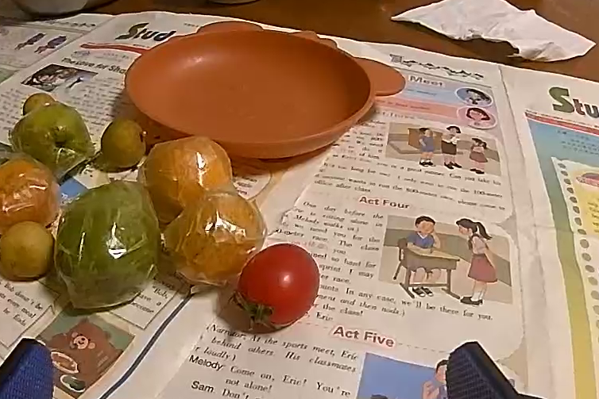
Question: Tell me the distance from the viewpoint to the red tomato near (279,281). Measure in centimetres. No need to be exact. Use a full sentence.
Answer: The depth of the red tomato near (279,281) is 17 cm.

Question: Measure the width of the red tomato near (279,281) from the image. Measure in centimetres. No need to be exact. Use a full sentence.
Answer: From the image, the width of the red tomato near (279,281) is estimated at 3 cm.

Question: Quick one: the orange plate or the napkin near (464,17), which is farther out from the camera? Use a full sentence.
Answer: Depth comparison of the napkin near (464,17) and the orange plate: the farther is the napkin.

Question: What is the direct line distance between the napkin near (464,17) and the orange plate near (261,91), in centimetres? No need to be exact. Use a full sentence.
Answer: Measured point to point, the napkin near (464,17) and the orange plate near (261,91) are 26 cm apart.

